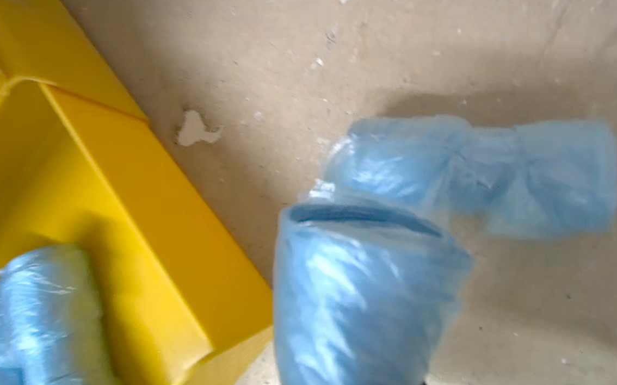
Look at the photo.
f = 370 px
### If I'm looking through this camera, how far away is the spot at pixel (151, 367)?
About 219 mm.

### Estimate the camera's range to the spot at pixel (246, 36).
About 217 mm.

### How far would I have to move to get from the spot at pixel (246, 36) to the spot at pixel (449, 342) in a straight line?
About 186 mm.

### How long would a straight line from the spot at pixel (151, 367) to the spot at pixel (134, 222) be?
About 104 mm.

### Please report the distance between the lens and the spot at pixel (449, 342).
About 155 mm.

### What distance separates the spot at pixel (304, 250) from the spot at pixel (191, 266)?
About 93 mm.

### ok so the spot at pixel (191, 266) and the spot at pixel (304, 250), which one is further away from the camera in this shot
The spot at pixel (191, 266).

